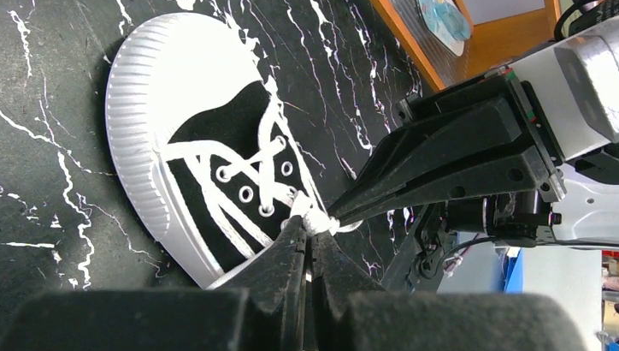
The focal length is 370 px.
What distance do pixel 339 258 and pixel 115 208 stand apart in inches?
5.58

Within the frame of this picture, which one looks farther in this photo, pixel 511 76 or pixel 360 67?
pixel 360 67

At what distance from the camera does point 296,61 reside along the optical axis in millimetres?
300

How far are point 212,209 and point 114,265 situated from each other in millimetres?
59

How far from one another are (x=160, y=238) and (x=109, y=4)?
12.3cm

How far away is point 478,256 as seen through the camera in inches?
27.68

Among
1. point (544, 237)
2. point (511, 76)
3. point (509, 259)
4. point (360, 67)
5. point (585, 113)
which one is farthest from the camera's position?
point (509, 259)

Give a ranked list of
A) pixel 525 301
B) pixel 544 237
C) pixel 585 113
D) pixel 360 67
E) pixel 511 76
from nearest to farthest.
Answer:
pixel 525 301
pixel 585 113
pixel 511 76
pixel 360 67
pixel 544 237

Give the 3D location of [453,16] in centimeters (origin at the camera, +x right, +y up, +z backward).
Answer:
(19.7, 21.6, -50.1)

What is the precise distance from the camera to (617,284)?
2581mm

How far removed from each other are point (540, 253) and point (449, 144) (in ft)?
9.987

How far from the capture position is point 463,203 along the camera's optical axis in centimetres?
51.8

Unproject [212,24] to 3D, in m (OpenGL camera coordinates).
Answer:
(-0.050, 0.078, -0.192)

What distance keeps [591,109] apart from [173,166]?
0.607ft

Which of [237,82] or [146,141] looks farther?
[237,82]

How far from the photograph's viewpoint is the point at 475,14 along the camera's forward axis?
619mm

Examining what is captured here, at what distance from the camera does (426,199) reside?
0.721ft

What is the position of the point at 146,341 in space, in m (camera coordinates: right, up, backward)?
(-0.014, -0.014, -0.031)

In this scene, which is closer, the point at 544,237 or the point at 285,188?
the point at 285,188

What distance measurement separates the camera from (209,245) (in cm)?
18.8

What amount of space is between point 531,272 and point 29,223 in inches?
120.51

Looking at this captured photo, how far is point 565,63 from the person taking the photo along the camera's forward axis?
0.155 metres

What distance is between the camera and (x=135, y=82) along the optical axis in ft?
0.549
